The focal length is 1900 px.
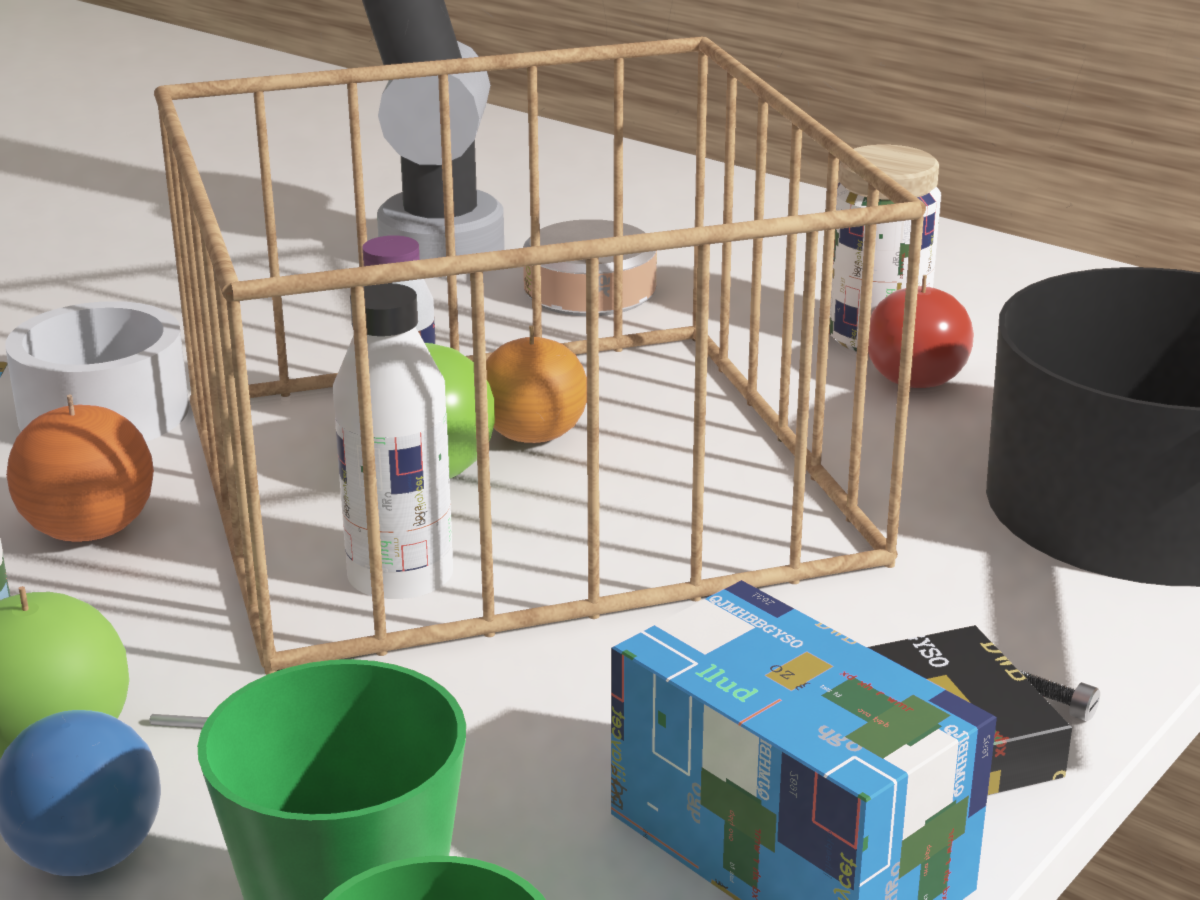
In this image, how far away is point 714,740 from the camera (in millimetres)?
687

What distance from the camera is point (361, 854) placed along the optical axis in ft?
2.044

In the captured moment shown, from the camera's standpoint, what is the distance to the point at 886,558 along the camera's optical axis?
915 millimetres

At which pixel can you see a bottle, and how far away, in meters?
(397,450), 0.859 meters

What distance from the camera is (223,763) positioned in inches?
26.09

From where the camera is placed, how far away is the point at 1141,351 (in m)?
1.025

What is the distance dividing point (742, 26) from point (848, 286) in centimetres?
34.2

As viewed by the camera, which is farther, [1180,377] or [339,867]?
[1180,377]

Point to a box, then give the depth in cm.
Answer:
(795, 758), 65.5 cm

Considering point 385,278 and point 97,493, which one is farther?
point 97,493

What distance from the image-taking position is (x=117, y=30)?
176.9cm

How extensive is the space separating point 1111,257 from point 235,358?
27.64 inches

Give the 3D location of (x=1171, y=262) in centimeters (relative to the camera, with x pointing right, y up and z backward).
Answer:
(37.3, 12.2, -123.9)

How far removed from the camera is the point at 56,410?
93.2 cm

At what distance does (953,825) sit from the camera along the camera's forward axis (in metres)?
0.683

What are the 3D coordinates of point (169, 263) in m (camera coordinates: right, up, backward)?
(-0.287, 0.124, -1.265)

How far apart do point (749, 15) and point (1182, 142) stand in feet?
1.096

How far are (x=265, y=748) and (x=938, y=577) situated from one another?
0.366 meters

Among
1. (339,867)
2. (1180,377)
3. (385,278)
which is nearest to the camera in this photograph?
(339,867)
